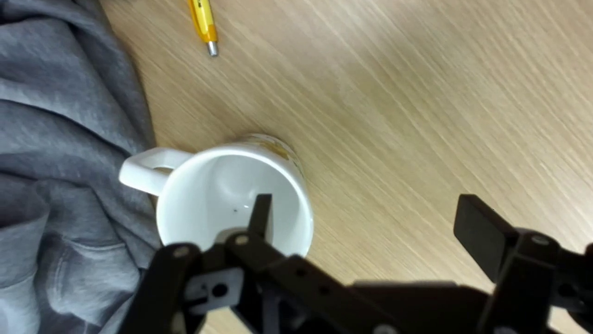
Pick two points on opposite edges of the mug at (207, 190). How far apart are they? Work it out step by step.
True span ≈ 11.0 cm
Endpoints: (131, 187), (308, 196)
Apparent span = √((308 - 131)² + (196 - 187)²) = 177 px
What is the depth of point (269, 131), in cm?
27.9
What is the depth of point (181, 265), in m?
0.10
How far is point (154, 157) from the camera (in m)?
0.23
